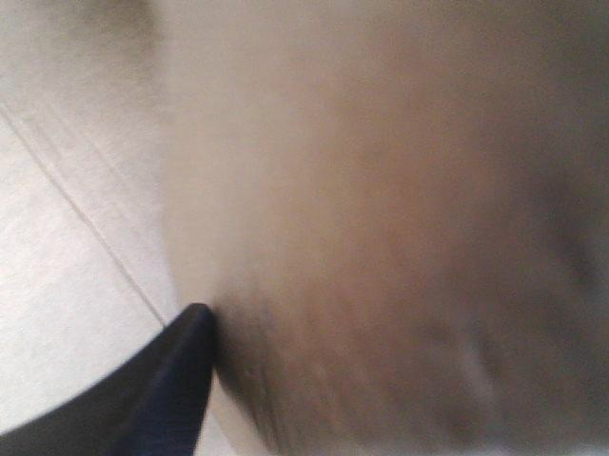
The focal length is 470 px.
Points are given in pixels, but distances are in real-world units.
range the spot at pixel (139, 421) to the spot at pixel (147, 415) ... 0.3 centimeters
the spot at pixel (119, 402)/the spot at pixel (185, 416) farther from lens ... The spot at pixel (185, 416)
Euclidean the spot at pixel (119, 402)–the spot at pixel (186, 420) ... 2.6 centimeters
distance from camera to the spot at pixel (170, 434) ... 8.5 centimeters
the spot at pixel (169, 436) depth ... 8.4 centimeters
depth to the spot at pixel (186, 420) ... 9.5 centimeters
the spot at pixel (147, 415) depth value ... 7.1 centimeters
